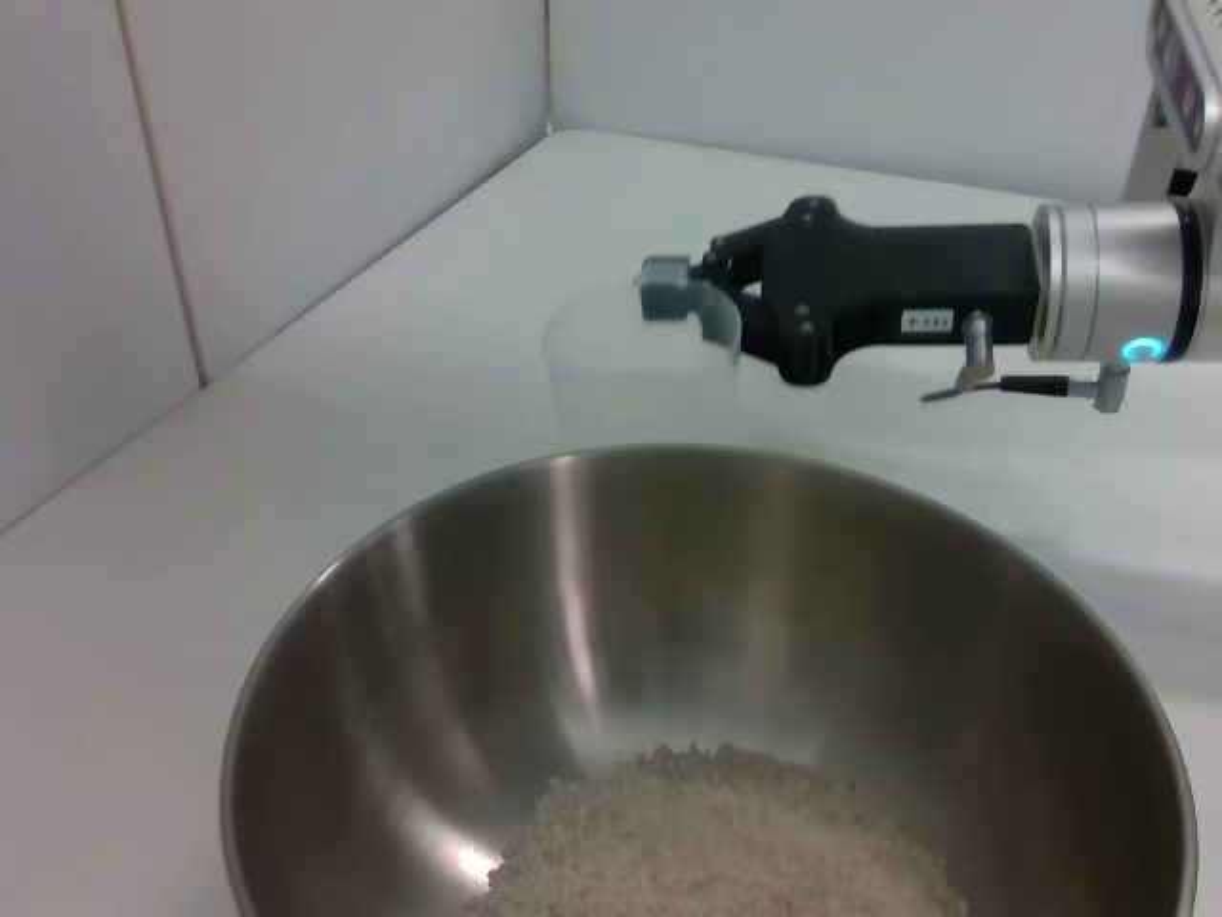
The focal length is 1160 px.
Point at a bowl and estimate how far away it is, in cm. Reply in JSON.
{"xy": [575, 572], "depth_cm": 37.6}
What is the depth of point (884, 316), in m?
0.397
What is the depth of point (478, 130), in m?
0.744
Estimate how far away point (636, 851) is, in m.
0.346
